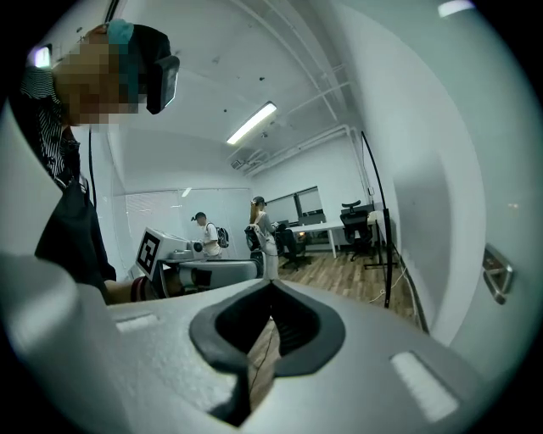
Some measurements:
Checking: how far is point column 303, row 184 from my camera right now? 3.52 m.
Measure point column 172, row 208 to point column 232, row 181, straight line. 1.98 m.
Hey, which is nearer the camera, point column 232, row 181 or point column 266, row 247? Point column 266, row 247.
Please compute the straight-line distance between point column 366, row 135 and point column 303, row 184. 2.09 m.
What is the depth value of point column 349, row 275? 1.89 m.
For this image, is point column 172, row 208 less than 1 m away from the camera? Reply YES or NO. NO.
